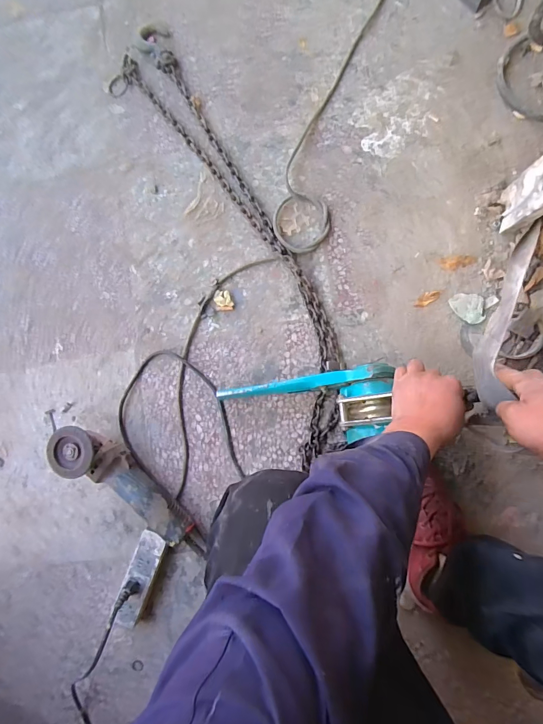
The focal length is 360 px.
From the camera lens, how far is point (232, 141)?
754 mm

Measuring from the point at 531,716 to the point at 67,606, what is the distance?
33.13 inches

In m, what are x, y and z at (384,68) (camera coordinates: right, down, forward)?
(0.227, -0.592, 0.734)

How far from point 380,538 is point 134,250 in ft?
2.31

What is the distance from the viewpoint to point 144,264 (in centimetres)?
75.2

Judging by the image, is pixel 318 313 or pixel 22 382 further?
pixel 22 382

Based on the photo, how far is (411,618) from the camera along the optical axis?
627mm

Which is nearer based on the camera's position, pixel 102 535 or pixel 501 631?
pixel 501 631

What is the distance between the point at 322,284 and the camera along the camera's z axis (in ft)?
2.32

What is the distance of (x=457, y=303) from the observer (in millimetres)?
671

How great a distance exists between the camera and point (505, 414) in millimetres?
430

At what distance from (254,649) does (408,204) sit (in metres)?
0.73

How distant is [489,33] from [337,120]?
0.33m

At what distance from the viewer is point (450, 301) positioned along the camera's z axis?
26.58 inches

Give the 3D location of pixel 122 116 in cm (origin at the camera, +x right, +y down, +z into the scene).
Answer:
(-32.6, -53.4, 79.3)

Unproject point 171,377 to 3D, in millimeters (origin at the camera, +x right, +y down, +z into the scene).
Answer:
(-199, 31, 724)

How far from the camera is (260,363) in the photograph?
70.9 cm

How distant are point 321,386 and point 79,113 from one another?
31.21 inches

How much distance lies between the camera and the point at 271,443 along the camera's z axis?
2.269 feet

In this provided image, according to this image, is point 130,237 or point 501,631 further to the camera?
point 130,237

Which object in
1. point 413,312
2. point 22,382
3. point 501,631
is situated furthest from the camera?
point 22,382

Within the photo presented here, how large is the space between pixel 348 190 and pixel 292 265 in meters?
0.20

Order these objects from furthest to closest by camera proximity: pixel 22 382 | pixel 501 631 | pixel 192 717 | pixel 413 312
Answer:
1. pixel 22 382
2. pixel 413 312
3. pixel 501 631
4. pixel 192 717
